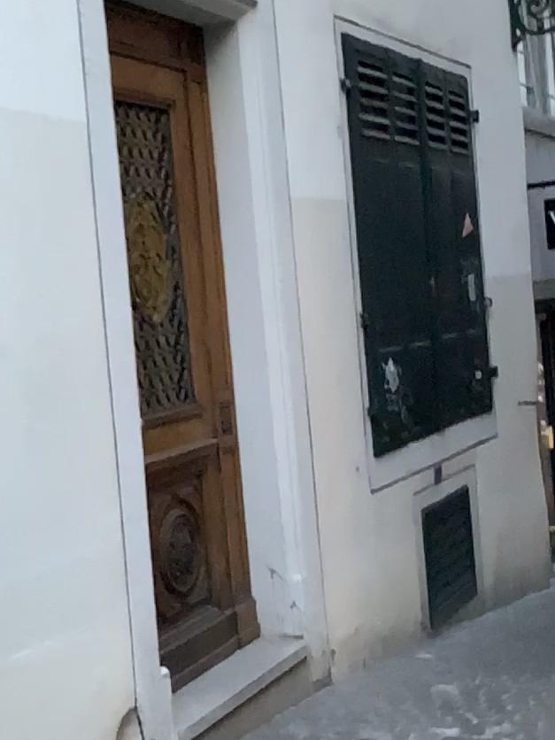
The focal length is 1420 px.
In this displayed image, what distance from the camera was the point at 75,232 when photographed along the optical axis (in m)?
4.29

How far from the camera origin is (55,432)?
413 cm

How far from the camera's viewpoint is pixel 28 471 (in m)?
3.97

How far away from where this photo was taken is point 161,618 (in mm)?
4838

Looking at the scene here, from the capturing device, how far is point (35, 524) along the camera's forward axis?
13.1 ft
